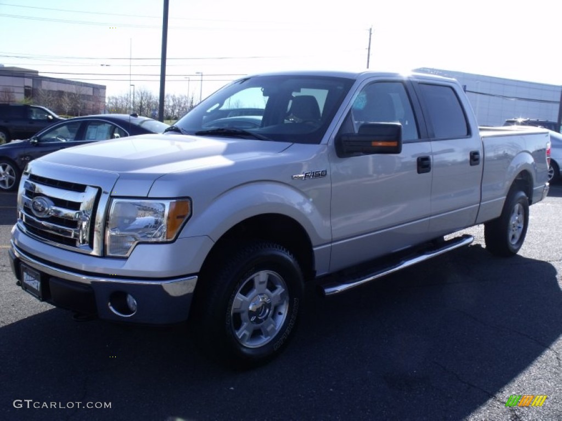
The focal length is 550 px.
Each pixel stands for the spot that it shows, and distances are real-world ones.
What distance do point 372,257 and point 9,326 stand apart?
2901 mm

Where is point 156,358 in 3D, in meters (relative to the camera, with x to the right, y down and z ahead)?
(-0.86, 1.03, 3.77)

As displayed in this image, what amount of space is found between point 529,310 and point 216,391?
3143 mm

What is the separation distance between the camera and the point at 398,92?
4934mm

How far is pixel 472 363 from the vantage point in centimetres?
387

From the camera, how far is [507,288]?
5.62m

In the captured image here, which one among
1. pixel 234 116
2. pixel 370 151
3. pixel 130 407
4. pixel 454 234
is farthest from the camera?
pixel 454 234

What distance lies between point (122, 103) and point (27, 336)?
65.8 meters

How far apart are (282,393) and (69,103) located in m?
66.1

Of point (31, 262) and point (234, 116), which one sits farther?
point (234, 116)

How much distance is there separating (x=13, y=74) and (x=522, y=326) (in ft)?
232

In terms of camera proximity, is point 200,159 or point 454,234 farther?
point 454,234

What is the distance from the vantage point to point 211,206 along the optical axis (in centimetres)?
324

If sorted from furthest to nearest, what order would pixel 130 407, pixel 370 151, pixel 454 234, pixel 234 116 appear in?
1. pixel 454 234
2. pixel 234 116
3. pixel 370 151
4. pixel 130 407

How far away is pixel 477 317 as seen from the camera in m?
4.79

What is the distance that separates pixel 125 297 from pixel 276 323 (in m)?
1.09

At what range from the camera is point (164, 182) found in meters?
3.11

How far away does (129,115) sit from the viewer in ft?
32.9

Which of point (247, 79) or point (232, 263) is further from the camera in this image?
point (247, 79)

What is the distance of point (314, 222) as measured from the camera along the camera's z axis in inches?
153

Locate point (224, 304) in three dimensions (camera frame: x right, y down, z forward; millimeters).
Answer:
(-342, 566, 3285)

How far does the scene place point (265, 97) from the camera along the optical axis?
186 inches

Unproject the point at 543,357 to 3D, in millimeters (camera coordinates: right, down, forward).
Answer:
(1930, 1081, 4023)
